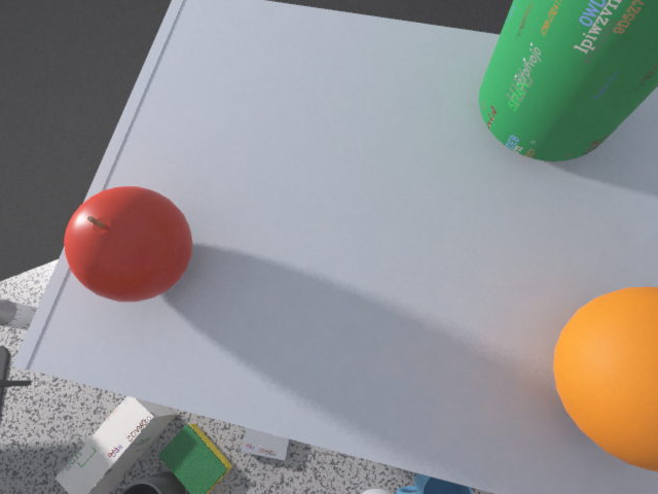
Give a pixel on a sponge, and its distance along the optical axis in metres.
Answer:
(194, 460), 0.794 metres

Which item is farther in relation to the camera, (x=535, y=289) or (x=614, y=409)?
(x=535, y=289)

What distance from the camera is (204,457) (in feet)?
2.60

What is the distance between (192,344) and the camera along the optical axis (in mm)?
262

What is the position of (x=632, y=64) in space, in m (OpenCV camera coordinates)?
(0.134, -0.081, 0.190)

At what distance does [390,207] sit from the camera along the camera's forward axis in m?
0.28

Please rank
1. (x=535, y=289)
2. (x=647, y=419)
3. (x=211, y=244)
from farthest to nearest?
(x=211, y=244) > (x=535, y=289) > (x=647, y=419)

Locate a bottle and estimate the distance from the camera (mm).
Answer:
(4, 313), 825 mm

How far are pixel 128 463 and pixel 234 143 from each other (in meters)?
0.74

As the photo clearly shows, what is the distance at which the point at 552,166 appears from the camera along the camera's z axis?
279 mm

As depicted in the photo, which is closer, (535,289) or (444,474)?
(444,474)

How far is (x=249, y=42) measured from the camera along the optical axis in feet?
1.07

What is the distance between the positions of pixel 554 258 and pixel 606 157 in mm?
79

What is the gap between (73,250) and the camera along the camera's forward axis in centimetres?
22.6

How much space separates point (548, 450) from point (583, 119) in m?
0.18

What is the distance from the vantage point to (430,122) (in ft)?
0.97

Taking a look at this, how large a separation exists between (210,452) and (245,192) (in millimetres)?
667

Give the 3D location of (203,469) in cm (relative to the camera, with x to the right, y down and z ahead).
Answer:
(-22.4, 39.6, 78.8)

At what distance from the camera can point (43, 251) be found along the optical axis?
72.91 inches

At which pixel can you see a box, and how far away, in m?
(114, 447), 0.754 m
